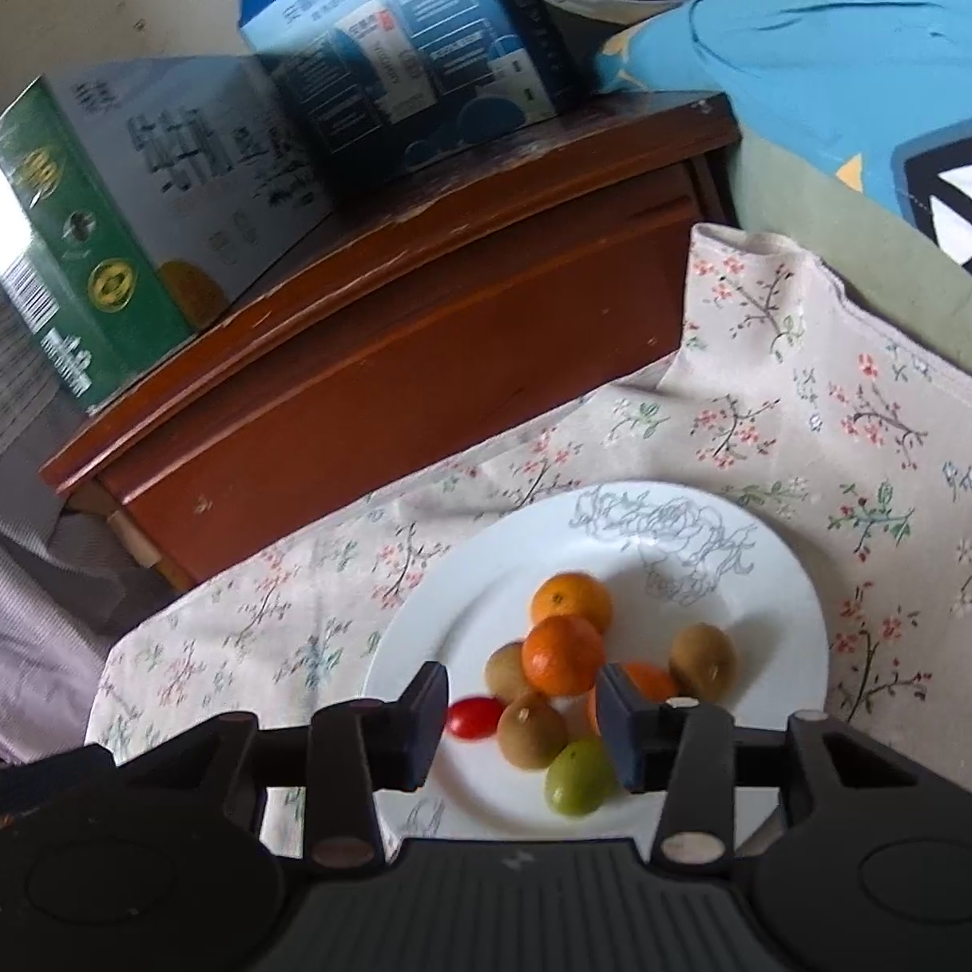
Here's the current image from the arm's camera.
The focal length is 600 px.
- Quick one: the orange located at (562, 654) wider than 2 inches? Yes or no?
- no
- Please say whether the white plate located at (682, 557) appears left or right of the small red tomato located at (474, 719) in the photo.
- right
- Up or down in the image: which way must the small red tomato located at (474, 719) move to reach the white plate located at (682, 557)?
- up
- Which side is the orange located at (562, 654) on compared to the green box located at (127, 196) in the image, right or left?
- right
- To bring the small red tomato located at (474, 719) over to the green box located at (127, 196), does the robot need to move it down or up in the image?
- up
